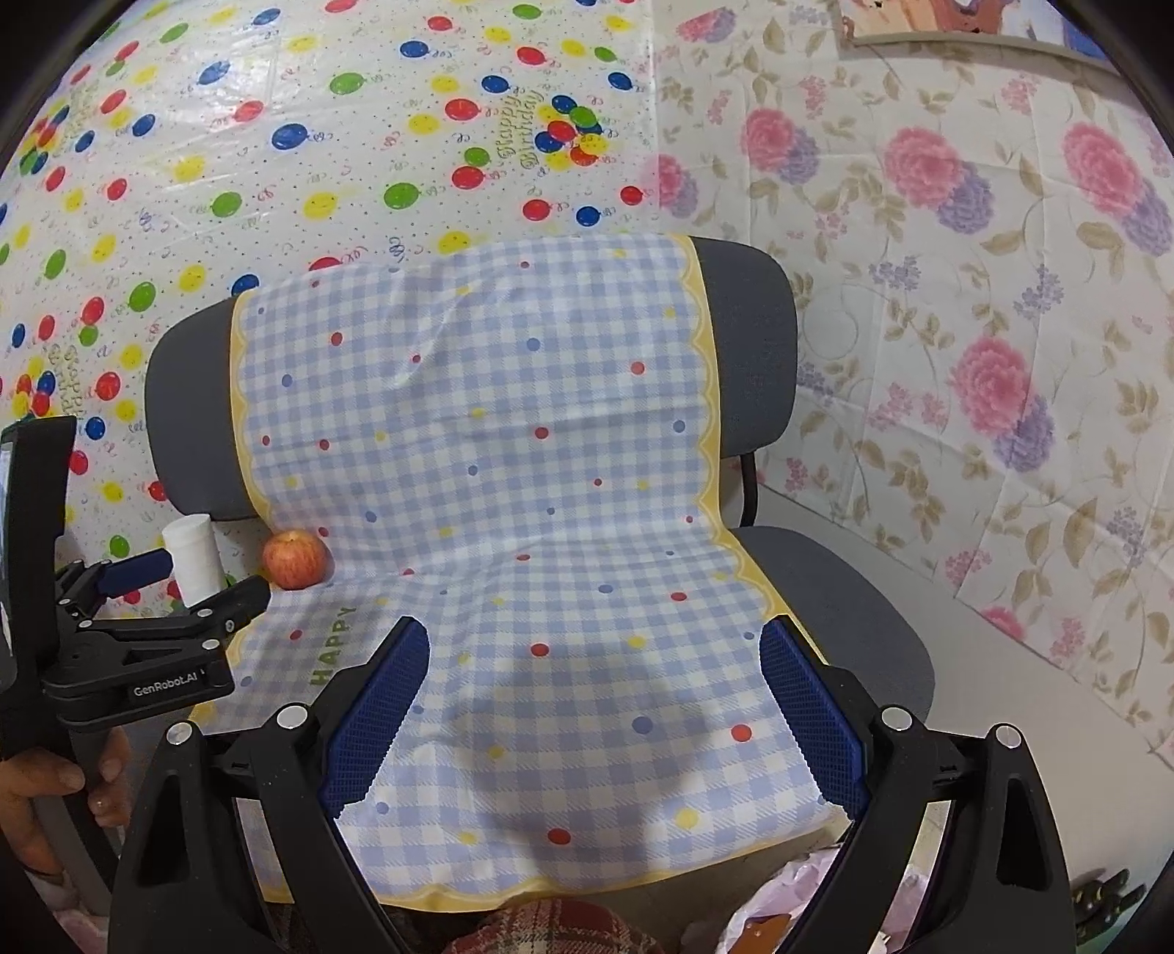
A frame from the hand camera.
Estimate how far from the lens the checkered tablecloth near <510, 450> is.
approximately 498mm
